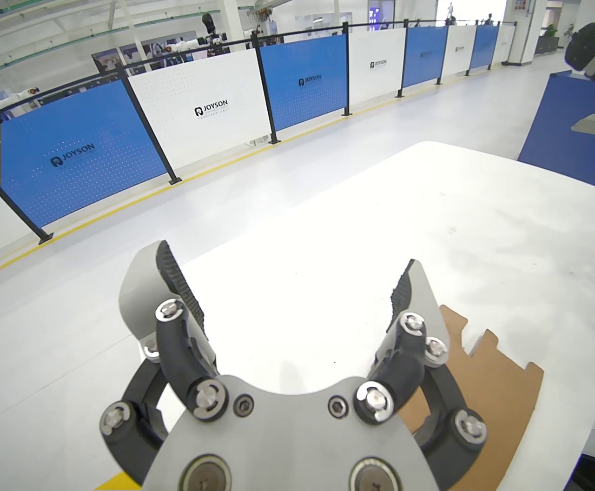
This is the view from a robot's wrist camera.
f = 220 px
Question: Report the depth value at pixel (76,151). (in m)
Answer: 1.87 m

Question: Say the depth of pixel (399,275). (in m)
Answer: 0.38 m

Question: How much farther away does pixel (357,61) sit than pixel (173,218) in m?
Answer: 1.26 m

Question: Can you tell if pixel (56,157) is closer to the camera than pixel (505,432)? (yes/no)
Answer: No

Question: Give the 3D distance separating pixel (76,151) and pixel (56,157). (in m)
Answer: 0.17 m

Question: So how far away from us is pixel (384,35) in this picture in m?
Answer: 3.22 m

